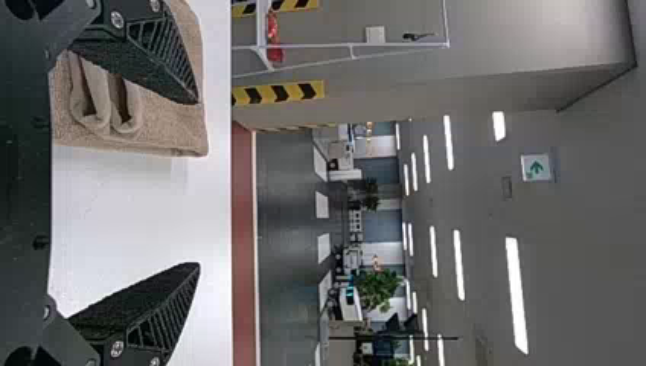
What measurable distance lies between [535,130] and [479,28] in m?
1.560

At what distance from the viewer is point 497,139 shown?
409.0 cm

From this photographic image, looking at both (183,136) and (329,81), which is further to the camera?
(329,81)

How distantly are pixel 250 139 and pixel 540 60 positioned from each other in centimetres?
240.7

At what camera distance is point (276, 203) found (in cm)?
401.7

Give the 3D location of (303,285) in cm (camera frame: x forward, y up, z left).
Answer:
(521.9, -164.5, 37.8)

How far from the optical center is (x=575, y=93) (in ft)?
7.866

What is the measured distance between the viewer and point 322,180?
7942mm

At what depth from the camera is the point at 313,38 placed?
2263 mm

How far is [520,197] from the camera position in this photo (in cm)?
357.3

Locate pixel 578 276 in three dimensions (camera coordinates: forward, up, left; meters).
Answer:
(2.640, -0.767, -2.017)

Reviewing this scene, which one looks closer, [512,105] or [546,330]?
[512,105]

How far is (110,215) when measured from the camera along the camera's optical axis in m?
0.320

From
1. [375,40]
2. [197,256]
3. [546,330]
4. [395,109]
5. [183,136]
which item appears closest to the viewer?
[183,136]

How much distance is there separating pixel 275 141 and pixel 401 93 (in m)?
2.170

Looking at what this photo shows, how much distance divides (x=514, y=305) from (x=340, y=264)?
20.285 feet

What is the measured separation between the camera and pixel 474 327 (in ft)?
17.940

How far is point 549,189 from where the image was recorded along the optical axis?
2.988 m

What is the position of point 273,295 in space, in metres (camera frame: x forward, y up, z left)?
(3.700, -1.270, 0.610)

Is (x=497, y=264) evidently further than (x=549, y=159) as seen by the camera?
Yes

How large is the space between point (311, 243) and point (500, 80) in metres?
4.560

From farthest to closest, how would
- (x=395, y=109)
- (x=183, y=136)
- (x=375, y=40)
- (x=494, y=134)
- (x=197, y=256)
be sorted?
(x=494, y=134), (x=395, y=109), (x=375, y=40), (x=197, y=256), (x=183, y=136)

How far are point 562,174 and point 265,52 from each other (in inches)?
101.58
